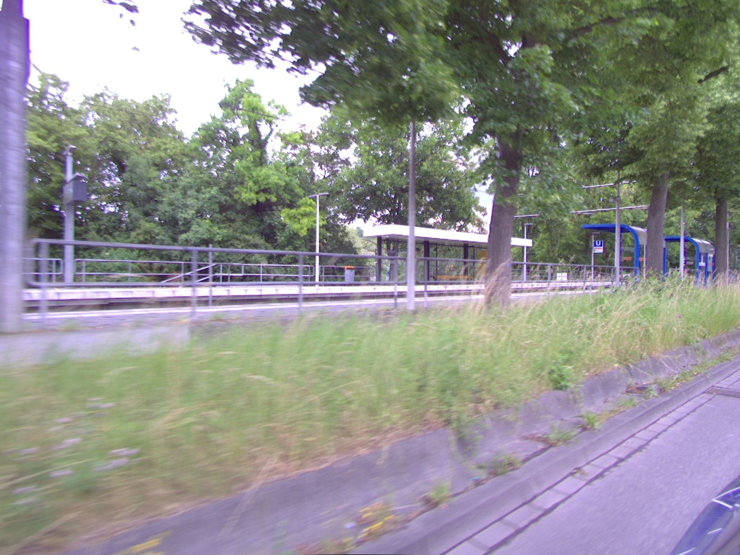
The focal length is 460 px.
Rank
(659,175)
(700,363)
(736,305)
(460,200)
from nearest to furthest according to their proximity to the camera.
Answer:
1. (700,363)
2. (736,305)
3. (659,175)
4. (460,200)

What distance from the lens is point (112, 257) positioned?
21564mm

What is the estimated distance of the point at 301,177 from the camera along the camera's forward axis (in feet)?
97.0

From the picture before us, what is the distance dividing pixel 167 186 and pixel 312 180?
30.6ft

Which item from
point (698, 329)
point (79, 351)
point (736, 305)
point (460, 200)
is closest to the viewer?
point (79, 351)

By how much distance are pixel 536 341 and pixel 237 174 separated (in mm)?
22240

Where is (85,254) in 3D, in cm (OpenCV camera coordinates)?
(-1365, -108, 2162)

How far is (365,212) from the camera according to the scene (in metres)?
28.7

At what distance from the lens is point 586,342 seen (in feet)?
20.9

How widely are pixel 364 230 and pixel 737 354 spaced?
631 inches

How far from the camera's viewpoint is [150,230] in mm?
22607

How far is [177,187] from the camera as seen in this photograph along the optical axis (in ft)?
73.9

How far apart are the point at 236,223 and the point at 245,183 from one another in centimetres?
200

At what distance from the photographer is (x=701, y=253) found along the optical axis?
21523 mm

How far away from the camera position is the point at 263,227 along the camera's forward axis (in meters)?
24.7

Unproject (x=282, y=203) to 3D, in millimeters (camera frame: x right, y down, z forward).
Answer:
(-5257, -4265, 27432)

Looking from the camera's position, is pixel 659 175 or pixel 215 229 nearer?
pixel 659 175

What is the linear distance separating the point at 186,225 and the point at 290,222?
513 cm

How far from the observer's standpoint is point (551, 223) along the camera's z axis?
3741 centimetres

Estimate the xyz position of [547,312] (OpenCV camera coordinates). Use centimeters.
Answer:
(268, 51, 702)

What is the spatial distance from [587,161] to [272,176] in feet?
47.6

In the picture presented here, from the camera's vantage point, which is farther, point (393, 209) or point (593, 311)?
point (393, 209)

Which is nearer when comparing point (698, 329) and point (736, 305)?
point (698, 329)
